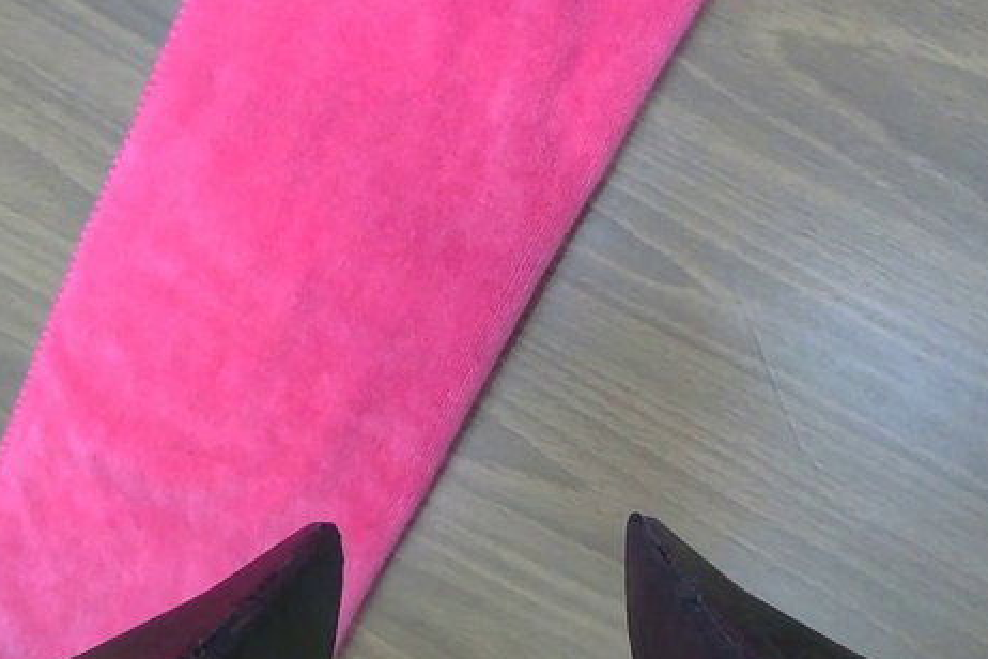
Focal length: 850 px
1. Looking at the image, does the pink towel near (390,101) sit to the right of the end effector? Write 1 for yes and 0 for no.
0
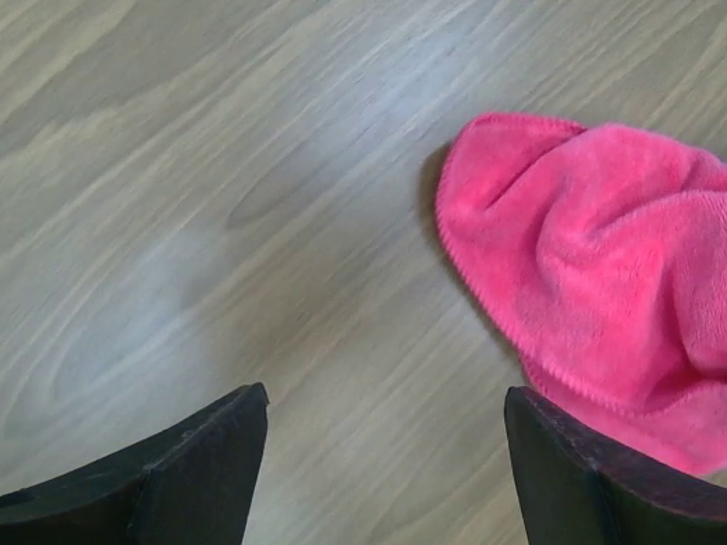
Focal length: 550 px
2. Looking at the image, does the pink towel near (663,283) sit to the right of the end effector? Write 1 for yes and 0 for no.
1
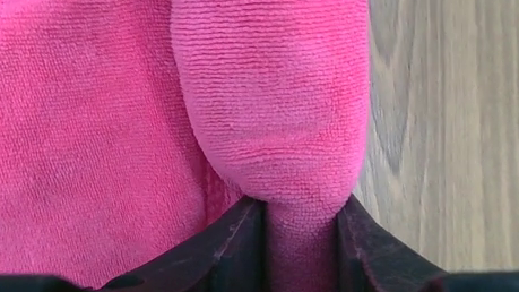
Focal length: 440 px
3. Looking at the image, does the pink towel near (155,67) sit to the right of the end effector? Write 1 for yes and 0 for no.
0
